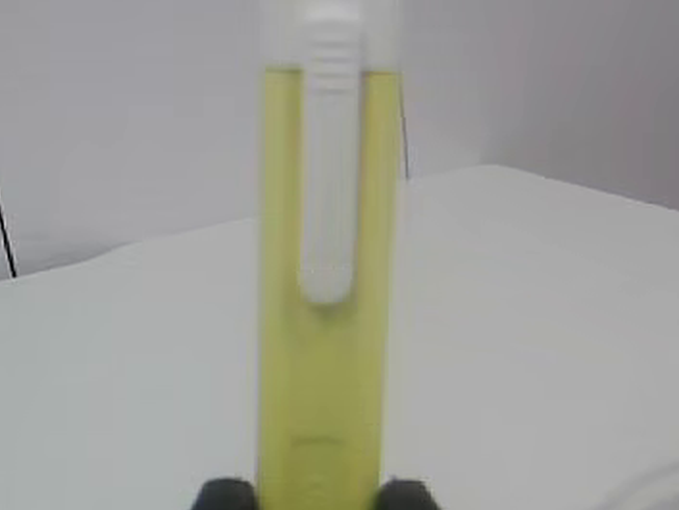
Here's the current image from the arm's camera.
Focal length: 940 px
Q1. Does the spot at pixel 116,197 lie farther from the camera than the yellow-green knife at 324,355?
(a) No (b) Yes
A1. b

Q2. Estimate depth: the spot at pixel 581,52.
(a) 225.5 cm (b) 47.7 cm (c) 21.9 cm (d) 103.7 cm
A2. d

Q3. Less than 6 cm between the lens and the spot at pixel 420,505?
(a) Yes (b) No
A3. b

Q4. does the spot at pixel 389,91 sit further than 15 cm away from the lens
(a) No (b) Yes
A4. a

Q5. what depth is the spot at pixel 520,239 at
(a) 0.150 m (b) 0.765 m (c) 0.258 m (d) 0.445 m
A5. b

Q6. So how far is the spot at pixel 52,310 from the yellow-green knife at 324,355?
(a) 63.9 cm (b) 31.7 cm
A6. a

